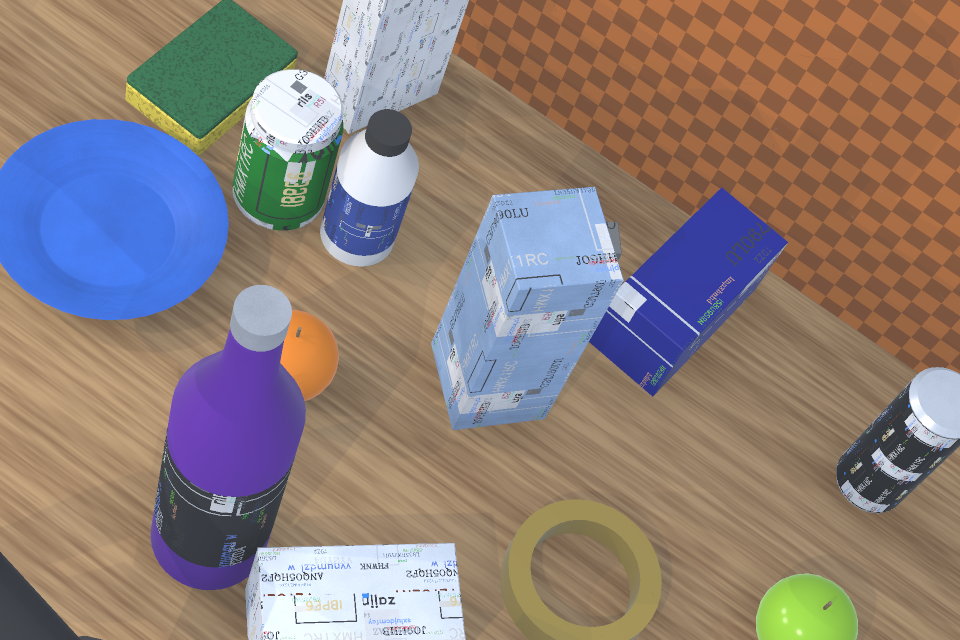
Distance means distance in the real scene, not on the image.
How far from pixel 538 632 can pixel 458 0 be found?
452mm

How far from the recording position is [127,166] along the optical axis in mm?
1282

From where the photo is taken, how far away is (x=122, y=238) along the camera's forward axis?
1255 millimetres

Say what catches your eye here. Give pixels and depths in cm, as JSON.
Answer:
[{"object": "bottle", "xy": [370, 190], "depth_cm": 121.0}, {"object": "jar", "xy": [288, 149], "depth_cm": 120.3}]

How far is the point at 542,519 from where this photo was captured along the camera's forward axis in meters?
1.198

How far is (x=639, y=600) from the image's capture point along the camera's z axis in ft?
3.887

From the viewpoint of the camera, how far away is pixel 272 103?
1.206m

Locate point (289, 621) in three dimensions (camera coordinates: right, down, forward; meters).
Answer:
(-0.115, 0.182, 1.072)

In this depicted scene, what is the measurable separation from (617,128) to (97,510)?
875 mm

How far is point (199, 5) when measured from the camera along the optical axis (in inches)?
54.18

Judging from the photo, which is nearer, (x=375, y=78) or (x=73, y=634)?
(x=73, y=634)

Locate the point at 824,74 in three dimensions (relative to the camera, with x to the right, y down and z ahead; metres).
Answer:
(0.320, -0.228, 1.651)

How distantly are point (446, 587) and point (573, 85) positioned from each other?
86.8 centimetres

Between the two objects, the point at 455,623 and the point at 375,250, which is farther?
the point at 375,250

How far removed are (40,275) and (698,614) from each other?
50.6cm

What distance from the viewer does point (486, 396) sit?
1205 millimetres

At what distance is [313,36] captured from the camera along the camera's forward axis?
1386 millimetres

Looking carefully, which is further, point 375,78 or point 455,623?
point 375,78
